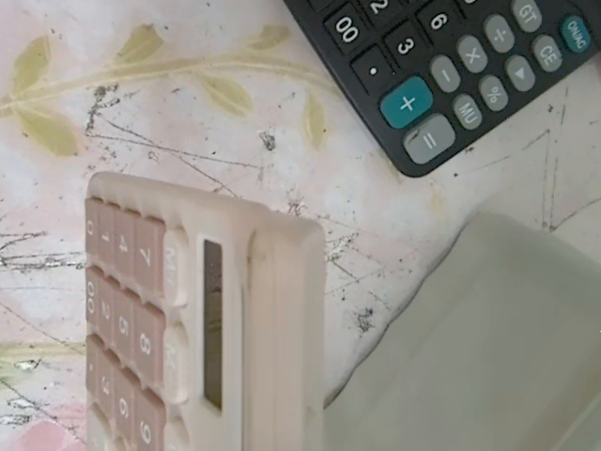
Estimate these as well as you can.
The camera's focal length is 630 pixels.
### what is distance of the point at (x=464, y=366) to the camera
The point at (x=464, y=366) sits 28 cm from the camera.

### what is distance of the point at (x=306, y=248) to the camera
The point at (x=306, y=248) sits 9 cm from the camera.

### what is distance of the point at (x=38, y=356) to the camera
The point at (x=38, y=356) sits 31 cm from the camera.

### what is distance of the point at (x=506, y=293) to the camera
The point at (x=506, y=293) sits 28 cm from the camera.

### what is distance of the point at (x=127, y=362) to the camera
The point at (x=127, y=362) sits 18 cm from the camera.

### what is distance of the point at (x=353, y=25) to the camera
The point at (x=353, y=25) sits 27 cm from the camera.

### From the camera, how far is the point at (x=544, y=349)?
In camera coordinates, the point at (x=544, y=349) has a depth of 25 cm.

